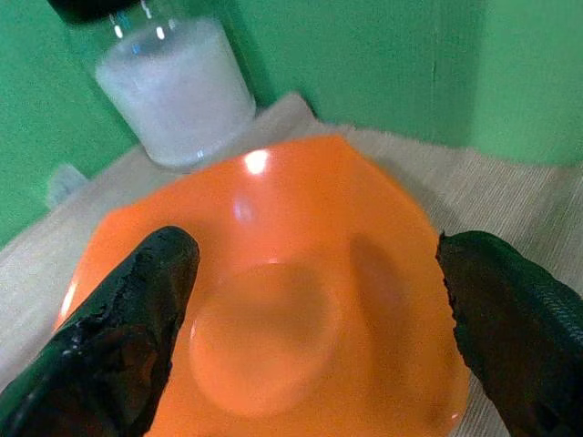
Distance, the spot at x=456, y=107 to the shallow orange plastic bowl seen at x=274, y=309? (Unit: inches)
6.3 inches

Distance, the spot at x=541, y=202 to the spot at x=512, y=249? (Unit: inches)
5.9 inches

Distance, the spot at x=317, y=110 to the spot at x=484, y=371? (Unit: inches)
10.0 inches

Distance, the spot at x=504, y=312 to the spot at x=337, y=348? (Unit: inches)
4.9 inches

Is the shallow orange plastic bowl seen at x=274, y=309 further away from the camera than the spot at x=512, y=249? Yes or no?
yes

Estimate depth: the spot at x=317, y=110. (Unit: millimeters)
304 millimeters

